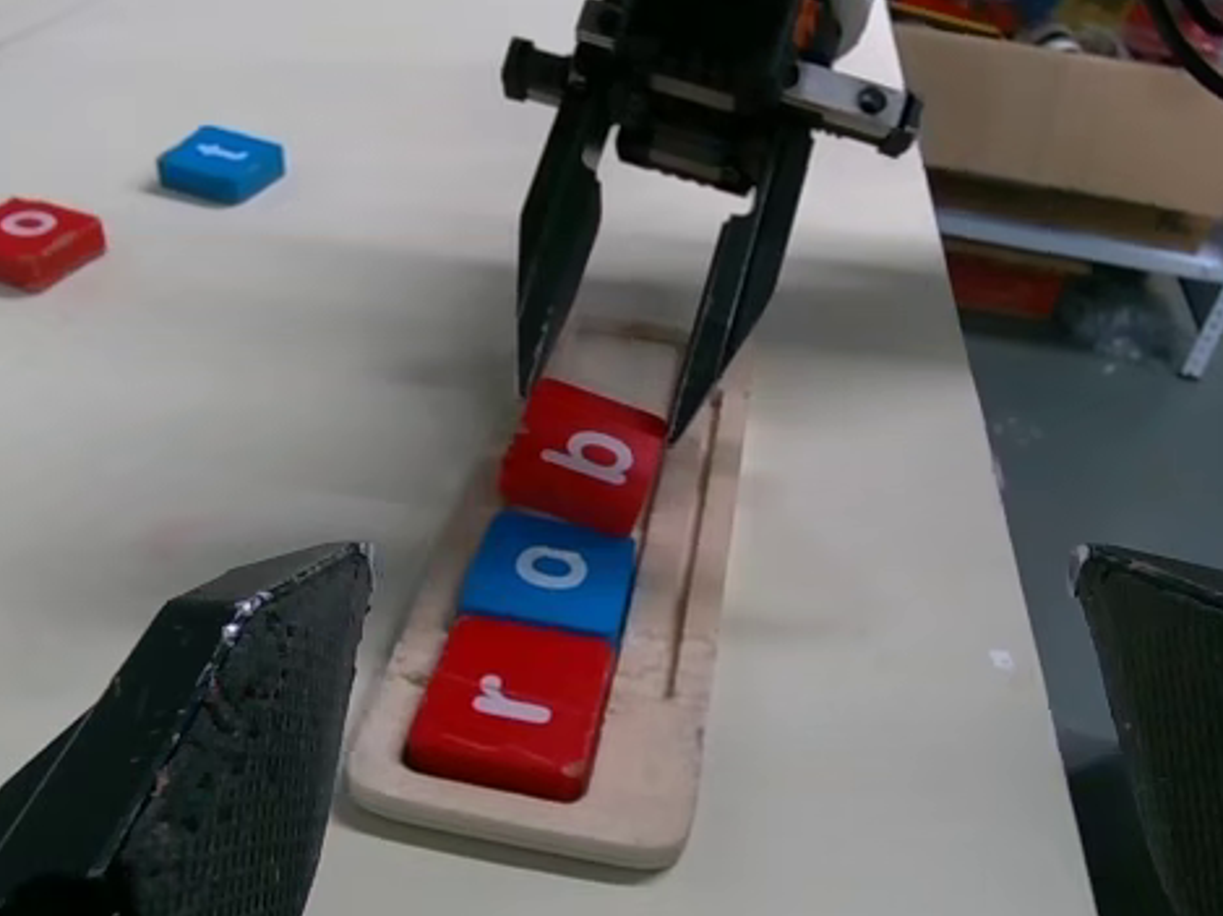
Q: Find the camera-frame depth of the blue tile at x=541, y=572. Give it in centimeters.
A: It's about 20.8 cm away.
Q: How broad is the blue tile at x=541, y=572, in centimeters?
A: Something like 3.1 cm.
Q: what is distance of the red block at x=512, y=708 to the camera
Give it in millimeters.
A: 181 mm.
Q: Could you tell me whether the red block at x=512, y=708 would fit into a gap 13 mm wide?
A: Nope.
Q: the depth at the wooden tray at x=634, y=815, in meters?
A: Roughly 0.173 m from the viewpoint.
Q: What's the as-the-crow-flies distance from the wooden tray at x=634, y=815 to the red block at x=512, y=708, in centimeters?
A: Estimated: 2.8 cm.
